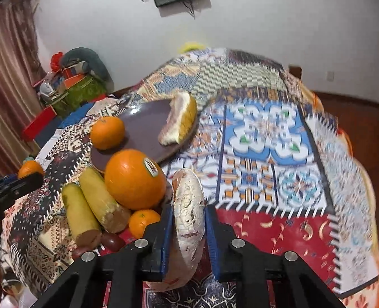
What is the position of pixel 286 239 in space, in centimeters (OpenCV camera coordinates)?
(9.6, 8.1, 13.6)

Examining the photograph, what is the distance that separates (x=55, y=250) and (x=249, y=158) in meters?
0.279

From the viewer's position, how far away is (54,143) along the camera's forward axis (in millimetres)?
411

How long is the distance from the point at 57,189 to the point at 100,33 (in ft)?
5.498

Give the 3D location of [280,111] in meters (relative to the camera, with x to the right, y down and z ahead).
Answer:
(0.153, -0.074, 0.263)

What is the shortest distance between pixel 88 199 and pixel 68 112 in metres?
1.666

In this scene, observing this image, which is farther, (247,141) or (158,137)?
(158,137)

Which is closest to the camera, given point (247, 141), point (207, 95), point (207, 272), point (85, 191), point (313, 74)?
point (207, 272)

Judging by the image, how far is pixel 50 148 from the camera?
0.402 meters

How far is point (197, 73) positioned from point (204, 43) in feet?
3.196

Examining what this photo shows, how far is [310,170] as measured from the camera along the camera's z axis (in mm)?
182

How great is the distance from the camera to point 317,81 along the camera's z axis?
3.897ft

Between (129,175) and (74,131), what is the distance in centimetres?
34.5

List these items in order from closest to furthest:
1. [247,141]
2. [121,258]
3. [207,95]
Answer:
[121,258]
[247,141]
[207,95]

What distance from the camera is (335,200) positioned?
0.471ft

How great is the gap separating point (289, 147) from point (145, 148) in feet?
0.705

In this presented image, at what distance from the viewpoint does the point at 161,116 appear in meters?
0.319

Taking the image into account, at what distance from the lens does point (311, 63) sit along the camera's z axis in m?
1.095

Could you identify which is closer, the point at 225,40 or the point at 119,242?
the point at 119,242

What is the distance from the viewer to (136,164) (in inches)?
6.17

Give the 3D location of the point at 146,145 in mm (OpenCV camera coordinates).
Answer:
(-69, -13, 273)

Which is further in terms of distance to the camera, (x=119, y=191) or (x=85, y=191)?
(x=85, y=191)

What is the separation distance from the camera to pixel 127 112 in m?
0.349
